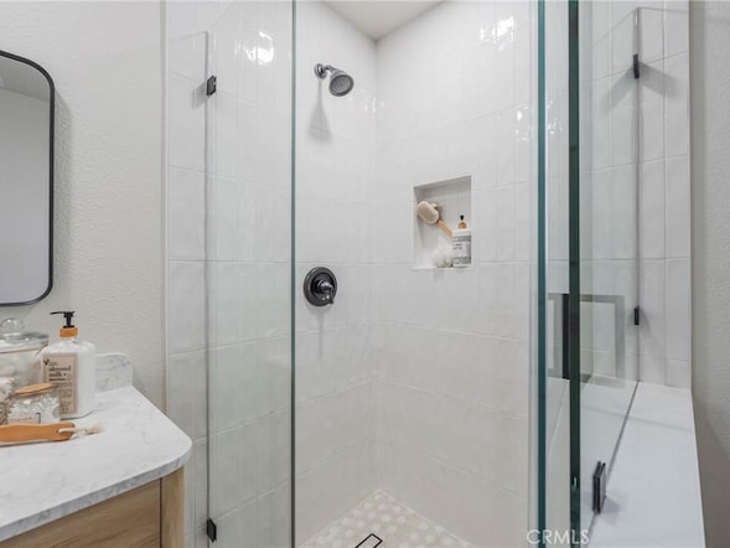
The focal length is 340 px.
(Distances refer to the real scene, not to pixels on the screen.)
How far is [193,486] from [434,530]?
1031 millimetres

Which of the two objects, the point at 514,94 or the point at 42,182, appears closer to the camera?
the point at 42,182

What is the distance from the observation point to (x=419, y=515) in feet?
5.16

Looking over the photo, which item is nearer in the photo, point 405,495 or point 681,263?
point 681,263

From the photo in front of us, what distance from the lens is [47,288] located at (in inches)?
31.4

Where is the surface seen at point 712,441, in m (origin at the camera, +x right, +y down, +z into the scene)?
(1.05, 0.51, 1.01)

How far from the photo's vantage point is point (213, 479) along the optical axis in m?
1.07

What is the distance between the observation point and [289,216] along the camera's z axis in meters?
0.77

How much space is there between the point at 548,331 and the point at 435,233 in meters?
1.33

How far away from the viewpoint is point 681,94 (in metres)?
1.03

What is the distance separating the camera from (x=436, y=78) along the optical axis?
4.95 ft

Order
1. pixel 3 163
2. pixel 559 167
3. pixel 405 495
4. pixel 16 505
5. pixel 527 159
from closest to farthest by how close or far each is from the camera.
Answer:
pixel 559 167
pixel 16 505
pixel 3 163
pixel 527 159
pixel 405 495

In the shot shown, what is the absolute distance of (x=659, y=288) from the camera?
1.07m

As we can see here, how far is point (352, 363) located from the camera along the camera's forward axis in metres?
1.65

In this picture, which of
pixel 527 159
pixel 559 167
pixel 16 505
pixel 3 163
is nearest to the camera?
pixel 559 167

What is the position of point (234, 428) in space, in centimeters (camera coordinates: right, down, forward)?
(-37, 44, 99)

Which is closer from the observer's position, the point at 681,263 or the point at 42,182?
the point at 42,182

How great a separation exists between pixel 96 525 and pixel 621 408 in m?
0.99

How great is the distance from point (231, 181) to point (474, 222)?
0.92 meters

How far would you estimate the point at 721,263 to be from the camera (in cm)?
98

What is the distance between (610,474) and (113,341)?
1148 mm

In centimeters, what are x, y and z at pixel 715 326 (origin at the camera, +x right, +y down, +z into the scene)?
(105, 16, 99)

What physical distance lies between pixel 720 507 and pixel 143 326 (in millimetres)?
1759
